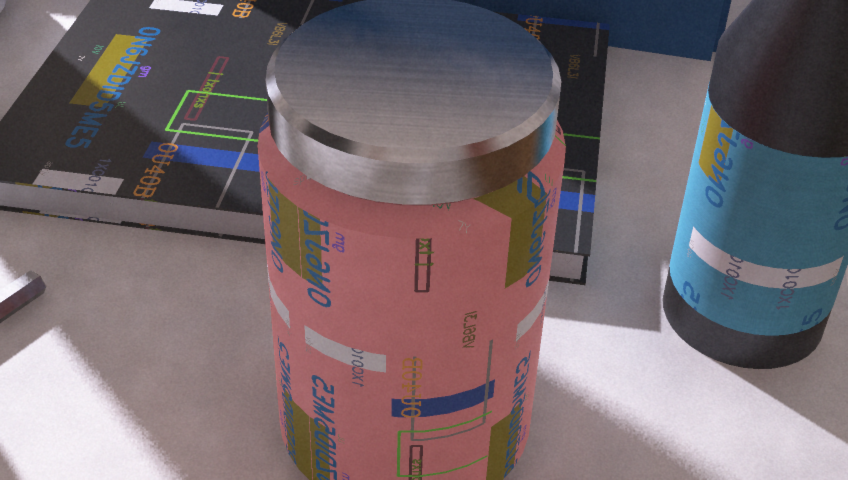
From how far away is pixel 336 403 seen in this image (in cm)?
29.7

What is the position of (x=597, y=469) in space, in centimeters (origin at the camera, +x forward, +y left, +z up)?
(34.1, -4.9, -6.5)

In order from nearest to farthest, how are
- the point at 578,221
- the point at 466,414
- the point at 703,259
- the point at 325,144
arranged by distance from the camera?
the point at 325,144 < the point at 466,414 < the point at 703,259 < the point at 578,221

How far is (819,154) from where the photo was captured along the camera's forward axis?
31.7 centimetres

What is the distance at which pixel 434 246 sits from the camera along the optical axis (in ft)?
0.845

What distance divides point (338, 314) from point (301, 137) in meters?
0.045

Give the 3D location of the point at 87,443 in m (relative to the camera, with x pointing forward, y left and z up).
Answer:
(0.343, 0.096, -0.058)

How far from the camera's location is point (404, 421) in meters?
0.295

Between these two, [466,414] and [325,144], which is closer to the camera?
[325,144]

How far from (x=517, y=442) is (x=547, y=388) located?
0.133ft

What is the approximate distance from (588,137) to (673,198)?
0.038 metres

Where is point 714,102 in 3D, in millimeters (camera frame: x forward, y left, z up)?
(333, -81, 38)

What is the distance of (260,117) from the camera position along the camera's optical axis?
442 millimetres

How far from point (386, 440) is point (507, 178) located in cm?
8.1

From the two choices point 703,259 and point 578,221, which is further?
point 578,221

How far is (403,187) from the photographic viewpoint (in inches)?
9.85

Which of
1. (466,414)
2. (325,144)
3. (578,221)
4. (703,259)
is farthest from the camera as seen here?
(578,221)

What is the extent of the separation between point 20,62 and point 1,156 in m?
0.085

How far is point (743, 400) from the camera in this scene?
36.2cm

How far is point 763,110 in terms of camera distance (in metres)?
0.316

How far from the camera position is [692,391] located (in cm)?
36.4

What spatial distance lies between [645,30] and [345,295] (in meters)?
0.277
